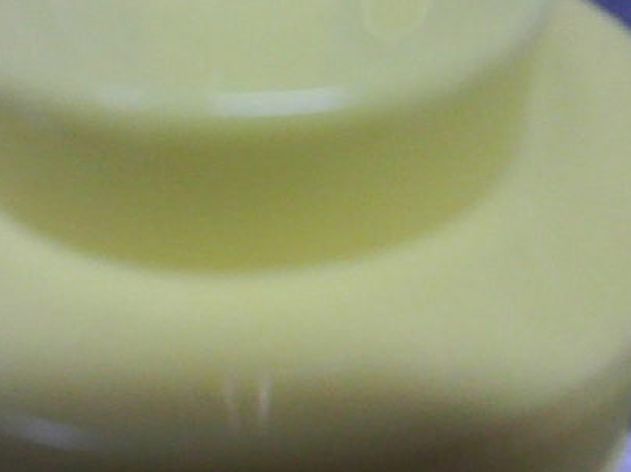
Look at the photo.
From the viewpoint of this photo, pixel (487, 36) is 7 inches away.
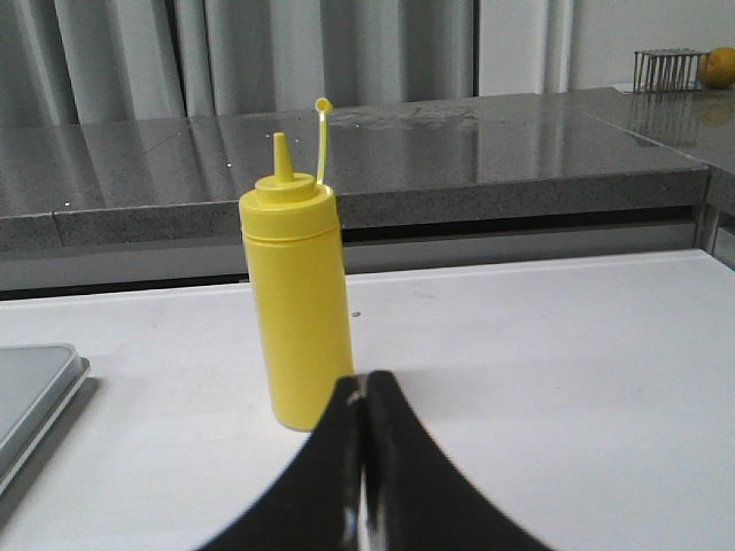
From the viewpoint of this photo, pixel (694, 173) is 23 inches away.
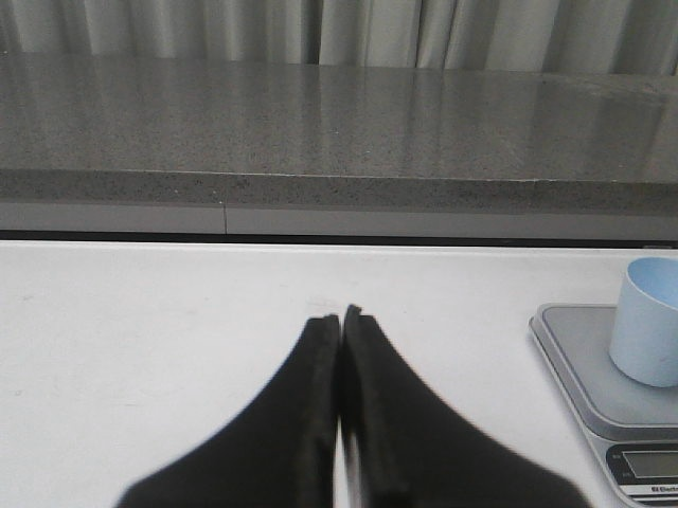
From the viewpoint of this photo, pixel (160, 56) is 44 inches away.
